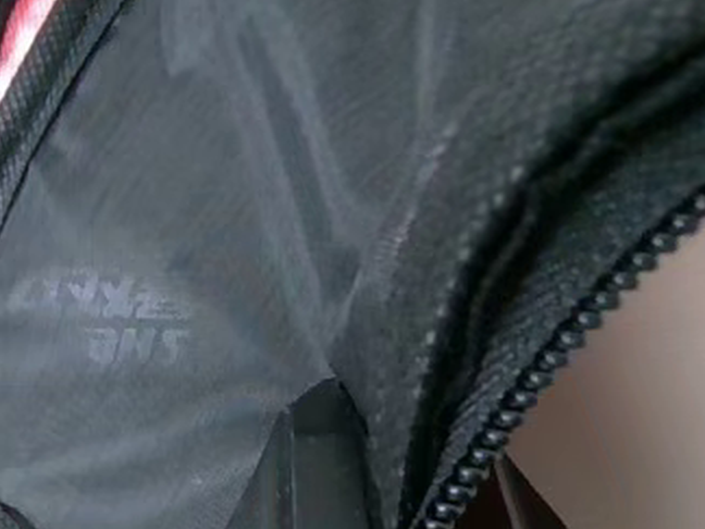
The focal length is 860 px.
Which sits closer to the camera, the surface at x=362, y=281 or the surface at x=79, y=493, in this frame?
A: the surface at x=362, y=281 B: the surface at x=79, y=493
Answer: A
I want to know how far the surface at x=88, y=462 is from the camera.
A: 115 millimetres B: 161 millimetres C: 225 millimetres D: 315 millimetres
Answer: A
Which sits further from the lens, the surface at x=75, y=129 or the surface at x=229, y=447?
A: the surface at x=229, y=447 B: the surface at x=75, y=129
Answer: B
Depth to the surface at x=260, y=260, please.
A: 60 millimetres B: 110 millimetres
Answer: B
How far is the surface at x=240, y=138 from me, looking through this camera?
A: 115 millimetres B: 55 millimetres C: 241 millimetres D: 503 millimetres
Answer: A
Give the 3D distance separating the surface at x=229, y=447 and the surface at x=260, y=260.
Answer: 24 millimetres
